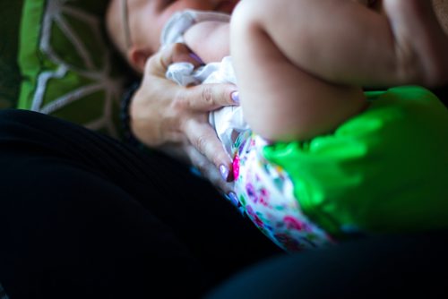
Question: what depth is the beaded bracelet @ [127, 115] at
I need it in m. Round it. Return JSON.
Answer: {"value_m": 0.76}

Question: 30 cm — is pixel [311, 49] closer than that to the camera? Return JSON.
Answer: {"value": false}

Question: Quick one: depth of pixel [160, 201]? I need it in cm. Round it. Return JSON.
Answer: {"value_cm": 59}

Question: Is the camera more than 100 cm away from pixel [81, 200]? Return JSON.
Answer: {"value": false}

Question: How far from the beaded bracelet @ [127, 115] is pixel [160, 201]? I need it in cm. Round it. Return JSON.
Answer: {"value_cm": 19}

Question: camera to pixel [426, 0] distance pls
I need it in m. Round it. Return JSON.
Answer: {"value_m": 0.45}

